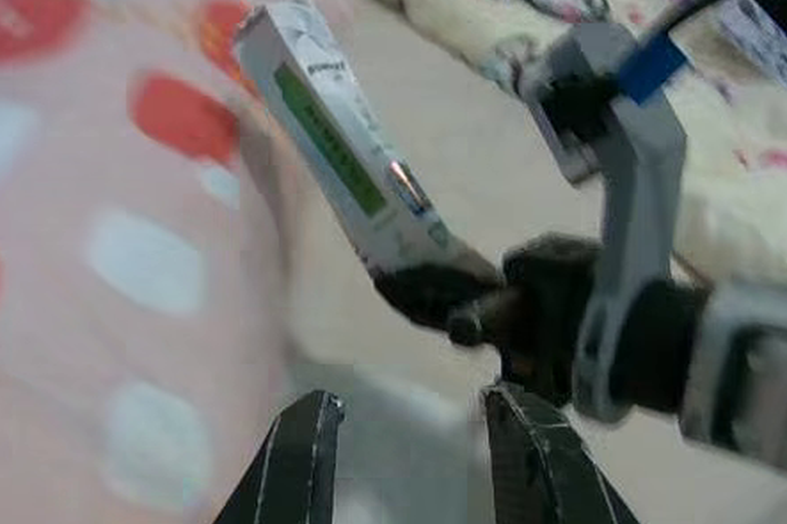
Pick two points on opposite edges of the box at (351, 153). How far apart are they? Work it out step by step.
Actual span ~ 13.2 cm
Endpoints: (254, 11), (430, 268)
Span in pixels = sqrt((430 - 254)**2 + (268 - 11)**2) = 311 px
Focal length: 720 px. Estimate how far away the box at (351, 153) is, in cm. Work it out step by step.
Depth = focal length * actual span / span in pixels = 720 * 13.2 / 311 = 30.6 cm
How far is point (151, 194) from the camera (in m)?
0.270
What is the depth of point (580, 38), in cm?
23.6
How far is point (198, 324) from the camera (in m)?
0.249
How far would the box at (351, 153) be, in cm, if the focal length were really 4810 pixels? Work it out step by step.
Depth = focal length * actual span / span in pixels = 4810 * 13.2 / 311 = 204.2 cm
